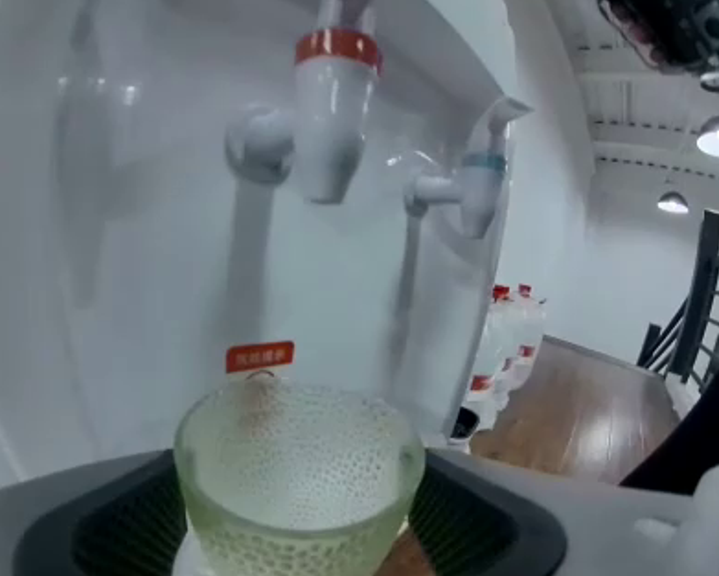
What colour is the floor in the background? The floor is brown.
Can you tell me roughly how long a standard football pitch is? A standard football pitch is about 105 metres long.
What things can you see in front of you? A water dispenser with two taps, a textured cup, a small label, bottles, lamps and a railing.
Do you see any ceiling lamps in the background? Yes, on the right.
Q: distance between the blue tap seen at [473, 181] and the point at [401, 264] (centimetres)? 7.4
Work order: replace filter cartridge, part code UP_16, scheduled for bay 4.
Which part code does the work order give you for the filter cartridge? UP_16
